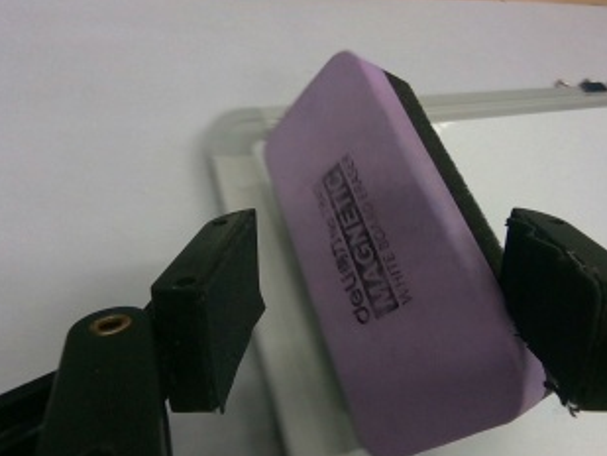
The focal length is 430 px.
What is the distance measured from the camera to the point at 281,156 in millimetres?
138

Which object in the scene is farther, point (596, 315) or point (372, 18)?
point (372, 18)

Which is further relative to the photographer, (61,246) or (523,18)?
(523,18)

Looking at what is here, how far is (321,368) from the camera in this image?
132mm

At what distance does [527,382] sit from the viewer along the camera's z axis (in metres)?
0.078

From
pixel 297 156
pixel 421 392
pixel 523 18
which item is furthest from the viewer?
pixel 523 18

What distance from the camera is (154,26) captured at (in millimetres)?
226

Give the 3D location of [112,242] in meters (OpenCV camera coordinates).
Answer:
(-0.067, 0.005, 0.156)

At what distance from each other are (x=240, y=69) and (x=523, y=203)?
0.151 metres

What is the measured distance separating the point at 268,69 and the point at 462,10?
0.165m

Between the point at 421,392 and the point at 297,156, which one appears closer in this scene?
the point at 421,392

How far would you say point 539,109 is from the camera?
0.730 feet

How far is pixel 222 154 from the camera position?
17.2 cm

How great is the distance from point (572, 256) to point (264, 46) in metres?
0.203

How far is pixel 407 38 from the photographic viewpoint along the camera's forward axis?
0.849 ft

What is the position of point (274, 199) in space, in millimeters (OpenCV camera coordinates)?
(-11, -11, 165)

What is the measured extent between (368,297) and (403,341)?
0.044 feet

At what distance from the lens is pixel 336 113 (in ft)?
0.376

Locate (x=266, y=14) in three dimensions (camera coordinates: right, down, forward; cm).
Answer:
(-2.1, -12.4, 24.9)

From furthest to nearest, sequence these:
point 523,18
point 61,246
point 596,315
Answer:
1. point 523,18
2. point 61,246
3. point 596,315

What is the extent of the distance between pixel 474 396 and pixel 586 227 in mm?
141

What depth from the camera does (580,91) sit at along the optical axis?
9.36 inches

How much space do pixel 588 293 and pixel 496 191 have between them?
13.0 cm
